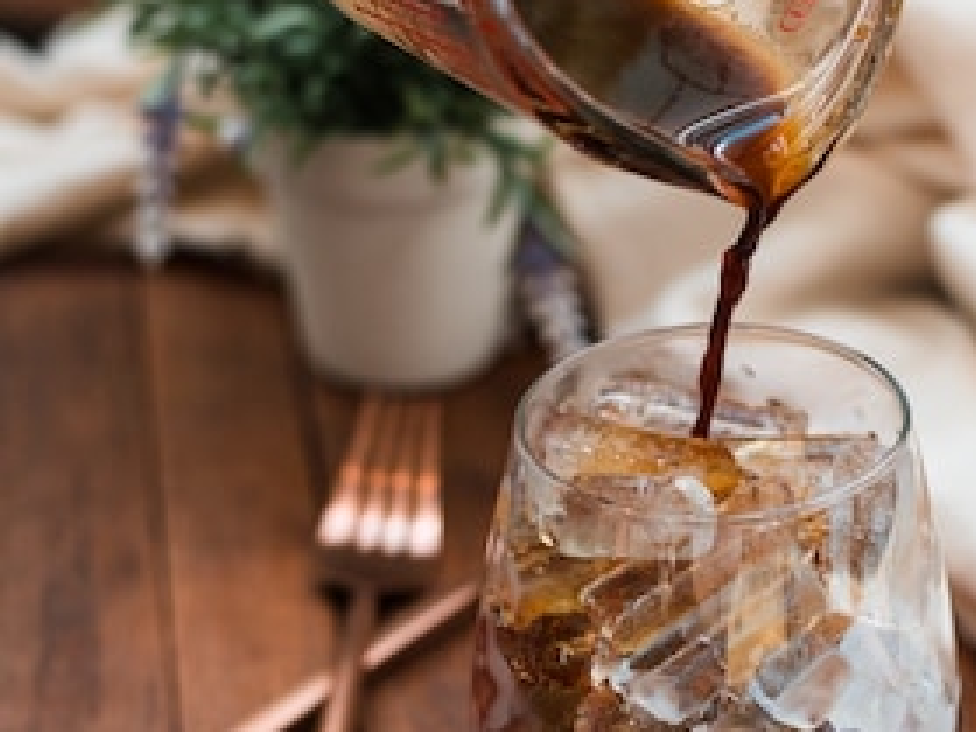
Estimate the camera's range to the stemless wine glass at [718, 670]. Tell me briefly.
I'd estimate 67.3 cm.

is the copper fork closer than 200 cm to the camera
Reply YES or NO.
YES

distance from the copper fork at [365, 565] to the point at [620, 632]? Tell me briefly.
About 18.5 cm, straight-line.

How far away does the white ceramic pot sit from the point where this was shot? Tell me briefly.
Roughly 92.3 cm from the viewpoint.

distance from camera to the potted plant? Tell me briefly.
I'd estimate 90.7 cm.

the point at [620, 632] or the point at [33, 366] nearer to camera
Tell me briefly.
The point at [620, 632] is nearer the lens.

